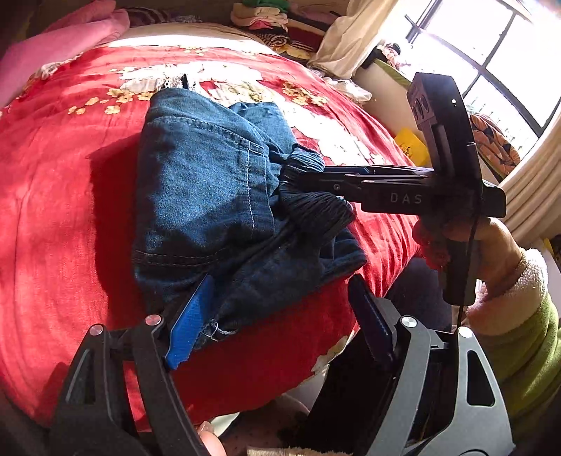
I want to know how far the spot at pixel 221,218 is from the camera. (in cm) 13
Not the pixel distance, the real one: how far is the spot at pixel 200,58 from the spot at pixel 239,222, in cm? 49
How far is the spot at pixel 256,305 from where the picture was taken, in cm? 13
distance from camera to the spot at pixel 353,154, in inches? 12
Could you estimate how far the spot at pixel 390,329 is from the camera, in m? 0.07
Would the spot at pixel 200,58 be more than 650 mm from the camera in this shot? No.
